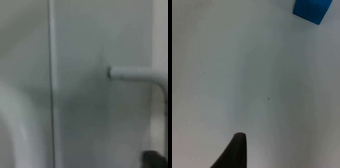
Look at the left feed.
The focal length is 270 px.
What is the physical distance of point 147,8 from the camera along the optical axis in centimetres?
15.7

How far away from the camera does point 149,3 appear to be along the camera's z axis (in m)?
0.157

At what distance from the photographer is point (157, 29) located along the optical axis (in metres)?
0.157

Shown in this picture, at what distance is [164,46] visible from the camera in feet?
0.510

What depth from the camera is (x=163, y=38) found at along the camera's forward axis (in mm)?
155
